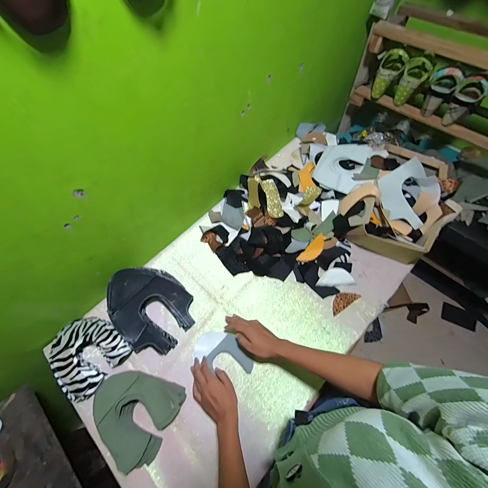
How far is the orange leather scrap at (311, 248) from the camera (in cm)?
72.7
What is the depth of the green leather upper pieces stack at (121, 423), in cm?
55.4
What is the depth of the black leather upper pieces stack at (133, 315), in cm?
64.9
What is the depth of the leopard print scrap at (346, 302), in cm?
68.4
